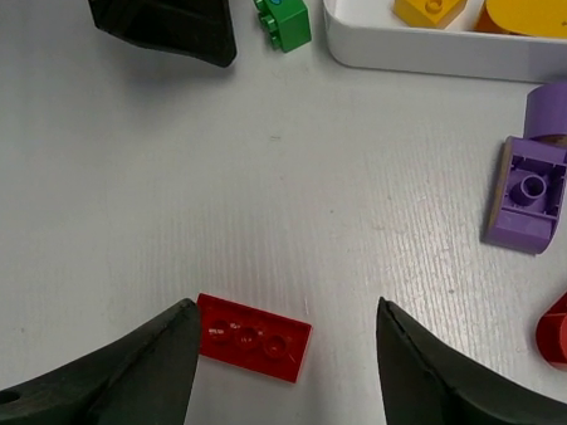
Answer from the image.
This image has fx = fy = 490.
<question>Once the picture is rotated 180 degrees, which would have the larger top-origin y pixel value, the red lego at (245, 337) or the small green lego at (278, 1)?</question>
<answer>the small green lego</answer>
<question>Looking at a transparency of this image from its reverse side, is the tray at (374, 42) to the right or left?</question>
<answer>left</answer>
